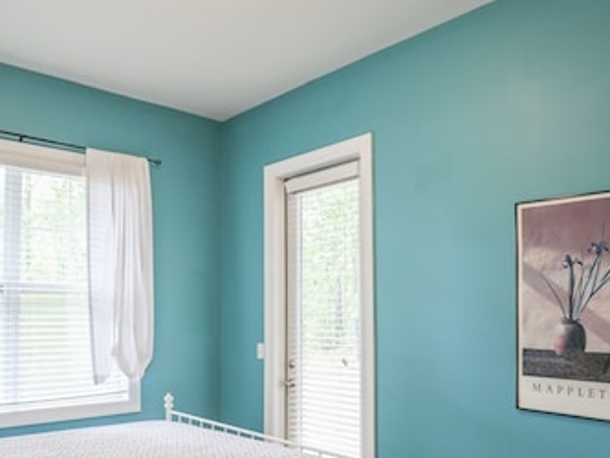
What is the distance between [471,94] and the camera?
285 cm

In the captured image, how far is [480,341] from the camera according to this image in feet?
8.72

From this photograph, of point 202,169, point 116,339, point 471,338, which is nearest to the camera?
point 471,338

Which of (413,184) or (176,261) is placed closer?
(413,184)

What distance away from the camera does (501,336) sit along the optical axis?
8.53ft

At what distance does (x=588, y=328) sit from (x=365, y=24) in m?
1.69

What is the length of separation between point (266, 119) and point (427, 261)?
153 centimetres

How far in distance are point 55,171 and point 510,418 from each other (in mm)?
2692

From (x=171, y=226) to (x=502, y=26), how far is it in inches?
85.7

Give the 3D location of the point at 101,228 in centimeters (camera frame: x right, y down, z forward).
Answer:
(-123, 0, 332)

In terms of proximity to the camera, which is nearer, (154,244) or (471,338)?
(471,338)

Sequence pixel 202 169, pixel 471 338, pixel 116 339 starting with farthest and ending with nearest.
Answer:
1. pixel 202 169
2. pixel 116 339
3. pixel 471 338

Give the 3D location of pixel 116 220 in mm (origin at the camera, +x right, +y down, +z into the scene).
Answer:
(-1158, -49, 3378)

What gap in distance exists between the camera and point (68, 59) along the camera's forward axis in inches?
121

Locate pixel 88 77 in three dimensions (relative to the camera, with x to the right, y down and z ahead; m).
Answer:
(-1.28, -0.88, 3.31)

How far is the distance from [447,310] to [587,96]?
3.41 ft

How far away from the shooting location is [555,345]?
242 cm

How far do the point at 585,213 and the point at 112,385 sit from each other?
2.66 meters

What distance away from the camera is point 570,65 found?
8.42ft

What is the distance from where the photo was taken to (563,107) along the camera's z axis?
257cm

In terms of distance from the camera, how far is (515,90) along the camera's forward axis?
2.72 meters

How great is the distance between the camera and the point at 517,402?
2.51 m

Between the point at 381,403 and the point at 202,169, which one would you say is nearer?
the point at 381,403
